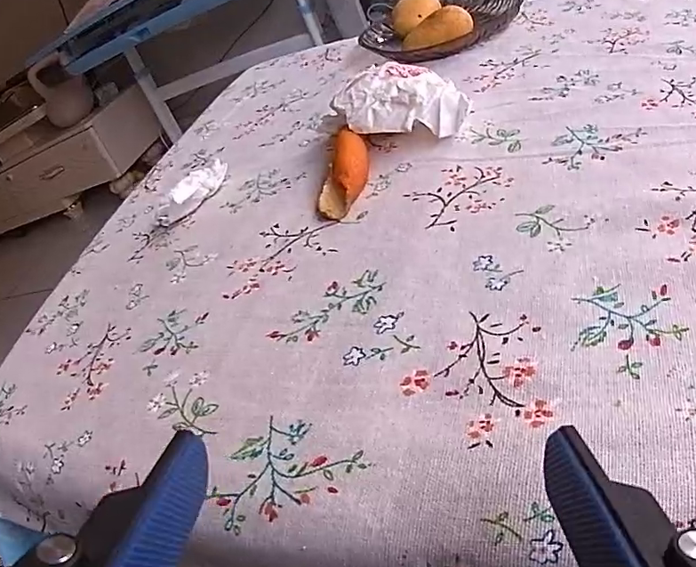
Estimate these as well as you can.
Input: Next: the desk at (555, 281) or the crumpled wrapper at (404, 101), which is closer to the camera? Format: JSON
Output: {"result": "desk"}
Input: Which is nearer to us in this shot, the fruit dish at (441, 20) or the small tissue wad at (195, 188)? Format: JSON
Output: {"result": "small tissue wad"}
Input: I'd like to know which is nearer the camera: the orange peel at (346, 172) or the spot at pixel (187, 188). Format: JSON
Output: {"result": "orange peel at (346, 172)"}
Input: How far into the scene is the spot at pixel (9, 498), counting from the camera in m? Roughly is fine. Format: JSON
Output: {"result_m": 0.24}
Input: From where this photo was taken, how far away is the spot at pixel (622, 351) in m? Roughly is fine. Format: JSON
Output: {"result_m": 0.16}
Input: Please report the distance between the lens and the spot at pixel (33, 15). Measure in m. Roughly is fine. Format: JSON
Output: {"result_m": 1.68}
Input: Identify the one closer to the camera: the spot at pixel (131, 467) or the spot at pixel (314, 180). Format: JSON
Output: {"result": "spot at pixel (131, 467)"}
